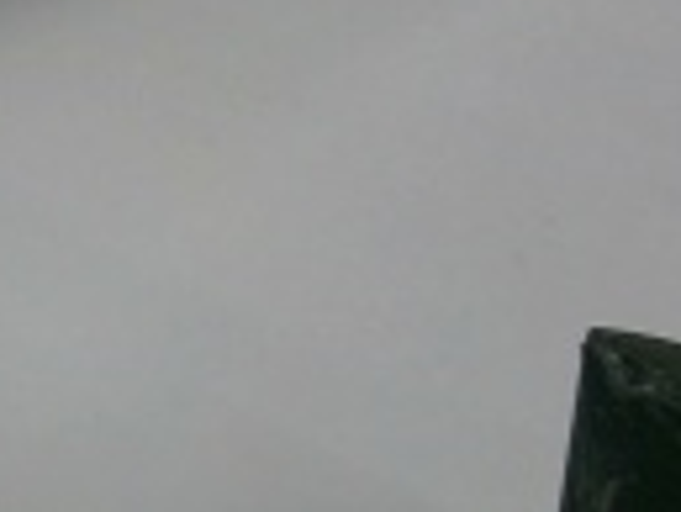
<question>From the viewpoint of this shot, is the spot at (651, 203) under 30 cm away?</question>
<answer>Yes</answer>
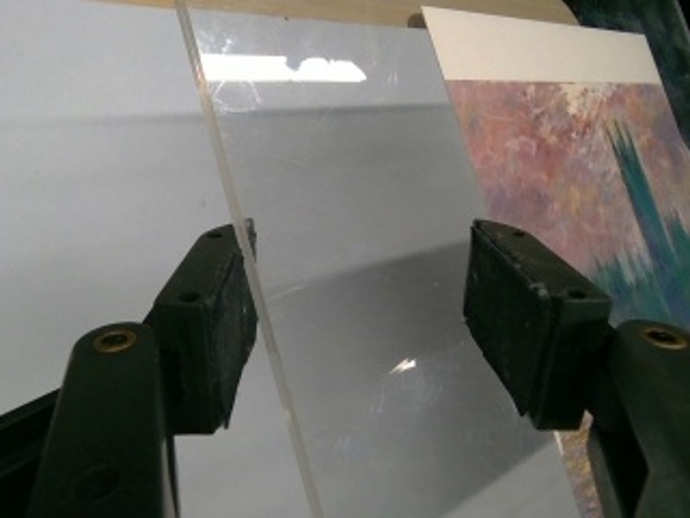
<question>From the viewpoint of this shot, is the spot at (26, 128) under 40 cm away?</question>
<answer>Yes</answer>
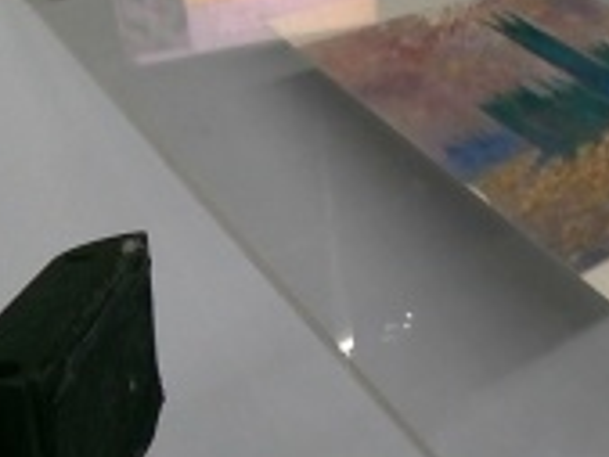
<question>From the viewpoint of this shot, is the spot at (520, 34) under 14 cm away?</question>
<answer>No</answer>
